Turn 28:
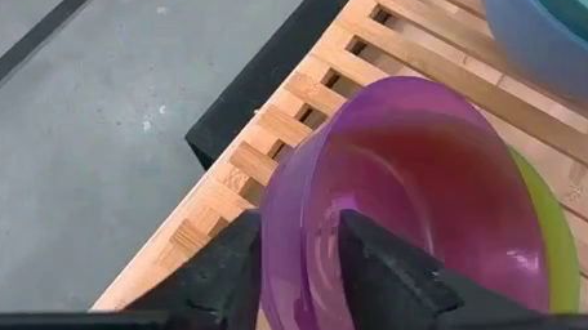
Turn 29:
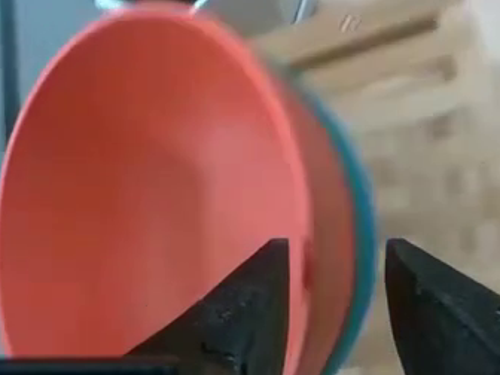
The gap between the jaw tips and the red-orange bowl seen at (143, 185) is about 13cm.
